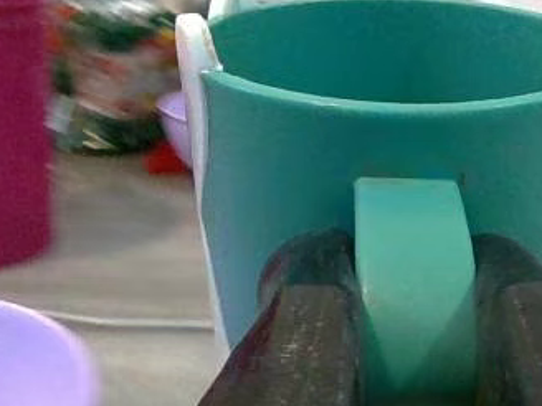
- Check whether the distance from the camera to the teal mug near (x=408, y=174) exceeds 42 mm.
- Yes
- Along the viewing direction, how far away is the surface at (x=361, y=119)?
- 91 mm
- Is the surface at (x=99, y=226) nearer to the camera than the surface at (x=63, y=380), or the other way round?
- The surface at (x=63, y=380)
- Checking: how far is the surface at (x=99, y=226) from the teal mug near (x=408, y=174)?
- 413 mm
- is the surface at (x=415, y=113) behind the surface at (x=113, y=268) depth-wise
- No
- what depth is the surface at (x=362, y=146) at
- 93 mm
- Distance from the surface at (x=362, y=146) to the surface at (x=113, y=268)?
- 351 mm
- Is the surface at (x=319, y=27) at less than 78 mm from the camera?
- No
